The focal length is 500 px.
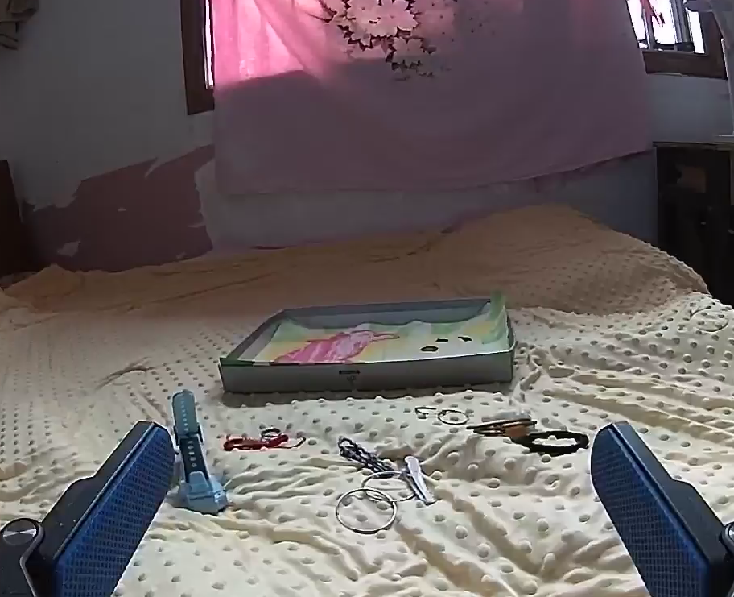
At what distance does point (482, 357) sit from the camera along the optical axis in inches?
20.29

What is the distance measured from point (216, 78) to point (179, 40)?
206mm

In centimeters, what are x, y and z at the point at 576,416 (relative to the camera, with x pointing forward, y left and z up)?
(43.3, -19.9, -11.3)

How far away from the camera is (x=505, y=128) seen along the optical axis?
131.9 cm

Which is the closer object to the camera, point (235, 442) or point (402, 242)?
point (235, 442)

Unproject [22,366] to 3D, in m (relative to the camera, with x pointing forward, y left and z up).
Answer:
(0.694, 0.592, -0.121)

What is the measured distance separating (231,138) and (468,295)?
3.056ft

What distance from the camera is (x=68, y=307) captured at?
130.1 centimetres

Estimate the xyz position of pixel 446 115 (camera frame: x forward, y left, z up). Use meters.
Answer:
(1.342, -0.227, 0.524)

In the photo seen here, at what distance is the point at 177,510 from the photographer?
1.157 feet

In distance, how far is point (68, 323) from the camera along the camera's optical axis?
0.90 m

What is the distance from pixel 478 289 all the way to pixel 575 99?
722 millimetres

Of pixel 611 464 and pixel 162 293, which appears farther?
pixel 162 293

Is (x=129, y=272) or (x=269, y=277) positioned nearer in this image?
(x=269, y=277)

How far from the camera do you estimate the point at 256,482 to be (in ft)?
1.31

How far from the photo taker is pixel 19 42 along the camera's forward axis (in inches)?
56.93

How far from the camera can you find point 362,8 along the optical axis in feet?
4.29

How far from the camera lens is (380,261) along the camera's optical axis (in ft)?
4.51

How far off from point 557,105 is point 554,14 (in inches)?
11.22

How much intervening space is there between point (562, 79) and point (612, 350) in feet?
3.46

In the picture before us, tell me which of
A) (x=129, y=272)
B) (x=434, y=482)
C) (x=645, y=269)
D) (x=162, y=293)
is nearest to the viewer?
(x=434, y=482)

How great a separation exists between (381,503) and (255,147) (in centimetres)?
131.6

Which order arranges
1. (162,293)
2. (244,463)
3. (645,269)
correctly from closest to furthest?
(244,463), (645,269), (162,293)
